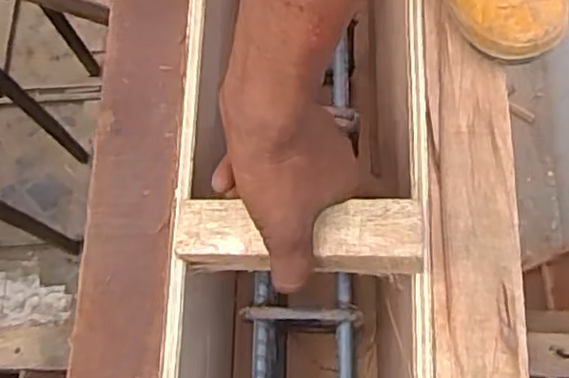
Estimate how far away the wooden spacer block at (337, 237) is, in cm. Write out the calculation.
Endpoints: (173, 237), (423, 238)
Physical size: about 15.4 cm
Apparent size = sqrt((423 - 173)^2 + (238 - 237)^2) = 250 px
Focal length: about 640 px
Distance = focal length * physical size / apparent size = 640 * 15.4 / 250 = 39.4 cm
